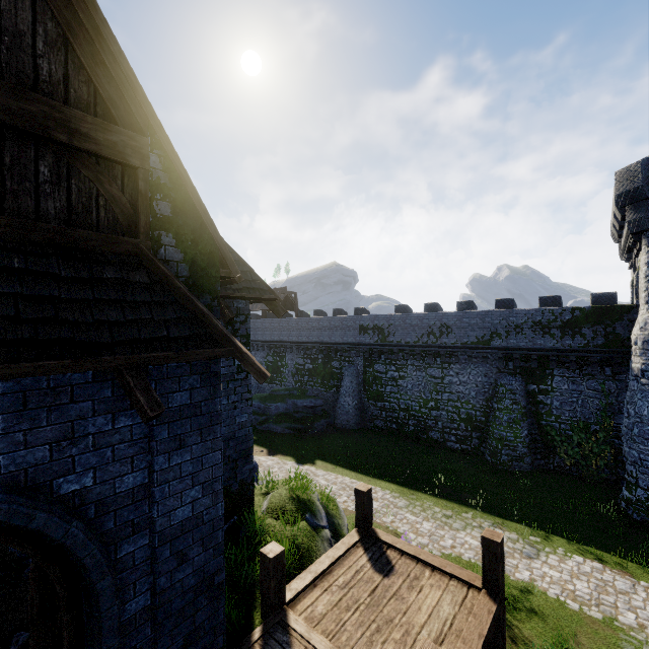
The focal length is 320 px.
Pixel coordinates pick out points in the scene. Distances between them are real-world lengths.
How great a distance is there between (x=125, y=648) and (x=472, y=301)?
28.4 metres

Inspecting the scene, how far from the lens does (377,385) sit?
29.1 metres

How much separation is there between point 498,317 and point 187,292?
74.7ft

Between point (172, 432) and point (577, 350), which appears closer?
point (172, 432)

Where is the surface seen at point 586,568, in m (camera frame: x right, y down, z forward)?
(9.72, 9.04, 12.03)

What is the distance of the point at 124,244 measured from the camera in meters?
3.74

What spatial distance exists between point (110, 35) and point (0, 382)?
3.88 metres

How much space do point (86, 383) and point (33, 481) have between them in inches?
38.7

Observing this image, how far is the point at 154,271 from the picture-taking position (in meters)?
3.88

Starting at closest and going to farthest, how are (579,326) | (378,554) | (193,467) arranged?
(193,467) → (378,554) → (579,326)

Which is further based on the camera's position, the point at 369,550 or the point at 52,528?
the point at 369,550

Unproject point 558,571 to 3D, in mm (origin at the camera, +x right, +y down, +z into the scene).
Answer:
(8599, 9084, 11938)

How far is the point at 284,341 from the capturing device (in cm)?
3625

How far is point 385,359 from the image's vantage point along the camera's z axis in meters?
28.5

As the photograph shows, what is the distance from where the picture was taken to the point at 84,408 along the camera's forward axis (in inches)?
137

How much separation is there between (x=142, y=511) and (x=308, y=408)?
26791 mm

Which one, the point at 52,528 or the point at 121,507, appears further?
the point at 121,507

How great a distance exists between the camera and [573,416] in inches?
787

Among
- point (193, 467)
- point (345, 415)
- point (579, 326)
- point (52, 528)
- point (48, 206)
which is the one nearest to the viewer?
point (52, 528)

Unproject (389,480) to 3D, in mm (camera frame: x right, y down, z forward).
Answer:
(3908, 9301, 19391)

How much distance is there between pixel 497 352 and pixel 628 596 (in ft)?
45.0

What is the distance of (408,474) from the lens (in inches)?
791

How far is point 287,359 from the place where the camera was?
3675 centimetres
